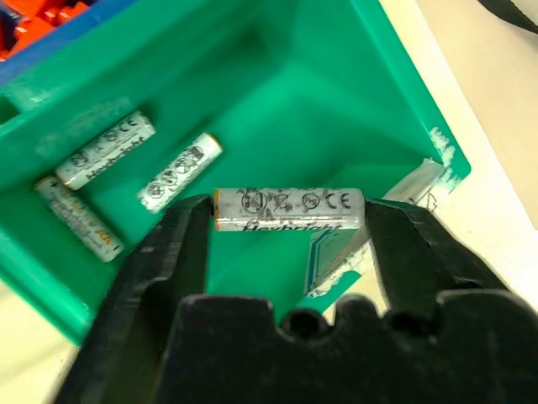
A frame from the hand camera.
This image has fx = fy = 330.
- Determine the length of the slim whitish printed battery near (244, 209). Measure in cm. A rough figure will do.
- I'd say 5 centimetres.
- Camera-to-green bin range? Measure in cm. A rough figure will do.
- Estimated at 18 centimetres.
